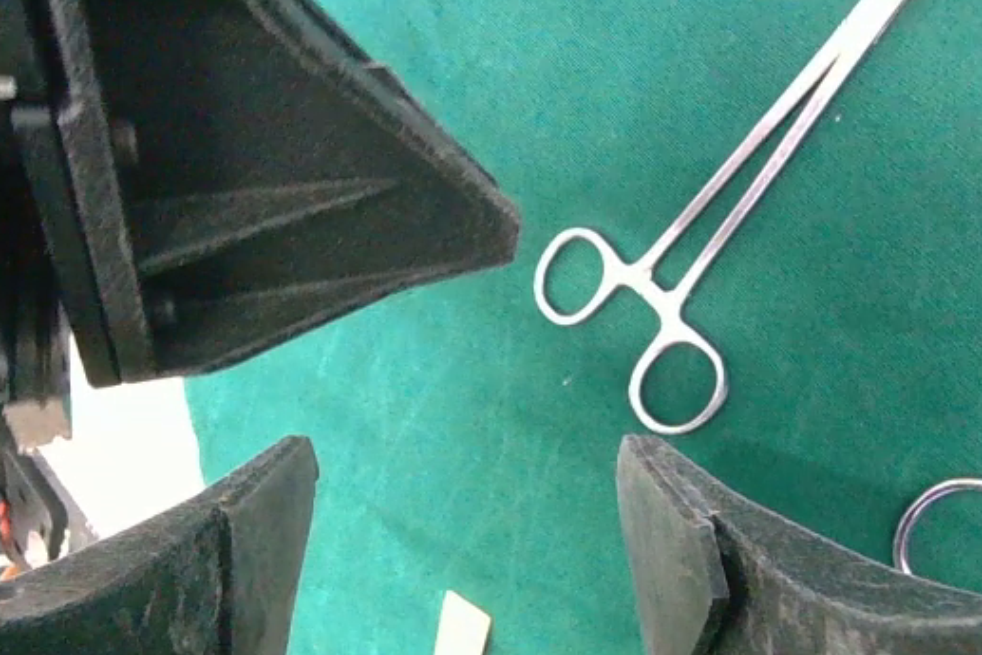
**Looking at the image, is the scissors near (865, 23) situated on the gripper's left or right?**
The scissors near (865, 23)? right.

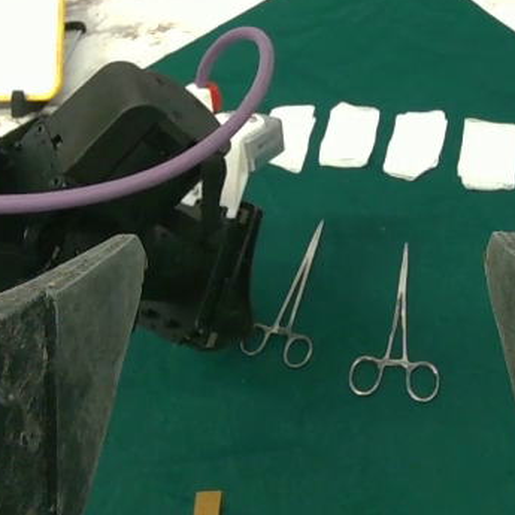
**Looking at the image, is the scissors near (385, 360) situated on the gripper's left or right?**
The scissors near (385, 360)? right.

